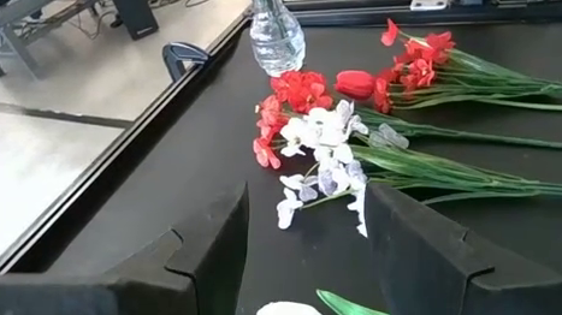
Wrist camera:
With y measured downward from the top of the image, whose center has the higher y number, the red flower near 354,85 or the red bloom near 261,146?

The red bloom.

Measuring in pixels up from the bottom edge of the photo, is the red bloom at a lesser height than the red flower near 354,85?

Yes.

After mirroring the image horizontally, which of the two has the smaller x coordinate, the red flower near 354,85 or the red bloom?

The red flower.

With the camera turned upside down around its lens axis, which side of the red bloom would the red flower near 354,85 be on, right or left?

Left.

